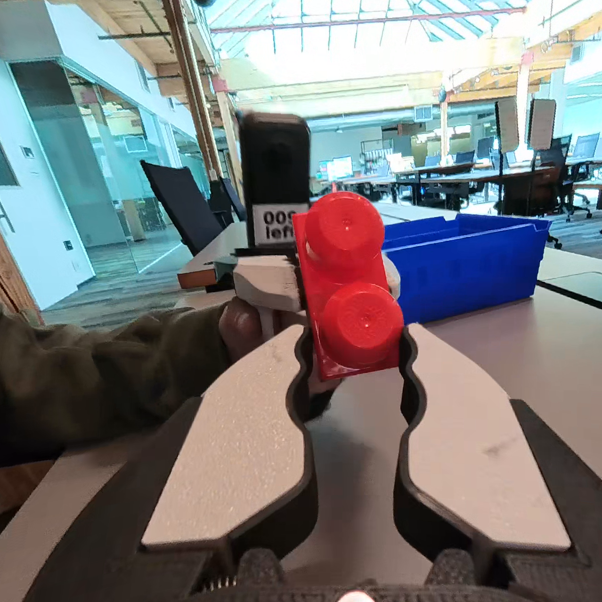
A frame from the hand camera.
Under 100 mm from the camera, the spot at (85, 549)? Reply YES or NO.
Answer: YES
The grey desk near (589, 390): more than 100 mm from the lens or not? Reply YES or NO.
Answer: YES
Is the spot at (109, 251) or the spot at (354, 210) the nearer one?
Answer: It looks like the spot at (354, 210) is nearer.
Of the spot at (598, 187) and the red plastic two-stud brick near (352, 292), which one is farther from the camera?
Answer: The spot at (598, 187).
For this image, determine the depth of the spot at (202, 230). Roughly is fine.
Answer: Roughly 1448 mm.
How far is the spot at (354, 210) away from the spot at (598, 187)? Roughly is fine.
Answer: Close to 2304 mm.
